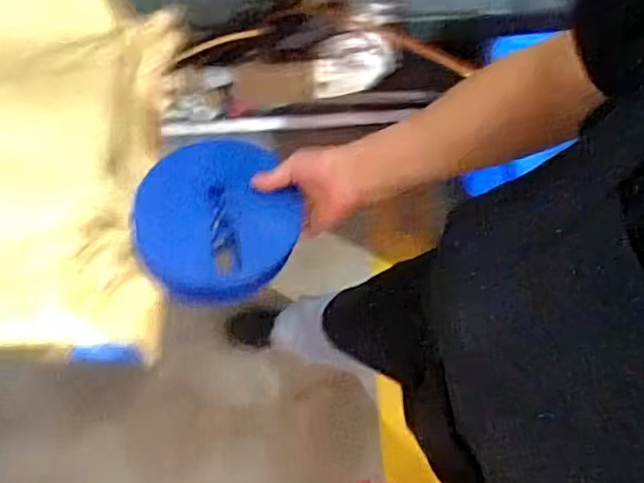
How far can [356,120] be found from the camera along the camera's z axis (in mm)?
1477

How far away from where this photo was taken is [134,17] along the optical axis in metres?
1.068

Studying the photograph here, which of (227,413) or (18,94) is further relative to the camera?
(227,413)

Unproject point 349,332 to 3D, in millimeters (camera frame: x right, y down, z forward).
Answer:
(42, 140, 929)

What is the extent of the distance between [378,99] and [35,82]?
80.6 cm

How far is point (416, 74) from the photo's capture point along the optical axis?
1.440m

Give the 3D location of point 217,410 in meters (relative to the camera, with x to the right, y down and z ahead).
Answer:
(-0.229, 0.371, 1.325)

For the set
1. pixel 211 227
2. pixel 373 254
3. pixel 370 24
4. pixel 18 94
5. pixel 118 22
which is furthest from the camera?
pixel 373 254

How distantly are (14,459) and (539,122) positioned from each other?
1401mm

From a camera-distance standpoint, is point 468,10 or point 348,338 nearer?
point 348,338

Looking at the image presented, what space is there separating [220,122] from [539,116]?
1056mm

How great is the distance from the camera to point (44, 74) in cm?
91.0

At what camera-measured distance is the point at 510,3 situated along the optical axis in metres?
1.357

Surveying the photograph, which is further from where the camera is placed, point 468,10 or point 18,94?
point 468,10

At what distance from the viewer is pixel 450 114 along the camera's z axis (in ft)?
1.654

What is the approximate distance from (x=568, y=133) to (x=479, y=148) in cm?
7.2

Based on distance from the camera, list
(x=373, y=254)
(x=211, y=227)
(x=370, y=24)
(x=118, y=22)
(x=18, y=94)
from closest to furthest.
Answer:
(x=211, y=227) < (x=18, y=94) < (x=118, y=22) < (x=370, y=24) < (x=373, y=254)

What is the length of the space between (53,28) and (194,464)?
92.3 centimetres

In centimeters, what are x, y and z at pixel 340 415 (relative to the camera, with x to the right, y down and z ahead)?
(4.2, 39.3, 136.1)

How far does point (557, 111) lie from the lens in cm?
48.9

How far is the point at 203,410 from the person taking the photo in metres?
1.325

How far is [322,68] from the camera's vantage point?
1.126 meters

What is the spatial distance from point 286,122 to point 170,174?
85.0 centimetres
